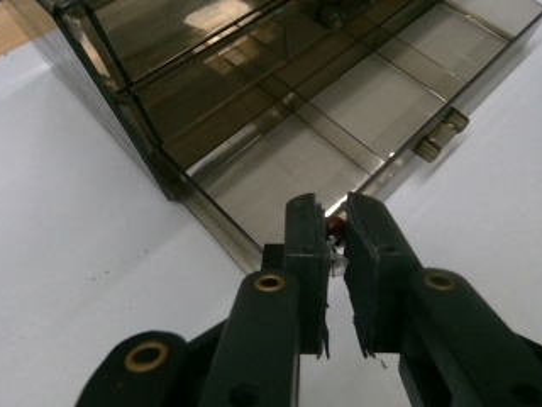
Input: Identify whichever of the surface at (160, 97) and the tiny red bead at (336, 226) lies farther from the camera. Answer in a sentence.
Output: When the surface at (160, 97) and the tiny red bead at (336, 226) are compared by camera distance, the farther is the surface at (160, 97).
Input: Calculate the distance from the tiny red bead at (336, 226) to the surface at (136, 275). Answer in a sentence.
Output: The actual distance between the tiny red bead at (336, 226) and the surface at (136, 275) is close to 4.4 in.
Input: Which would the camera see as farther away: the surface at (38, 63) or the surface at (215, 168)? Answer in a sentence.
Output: Checking the surface at (38, 63) against the surface at (215, 168), the farther from the camera turns out to be the surface at (38, 63).
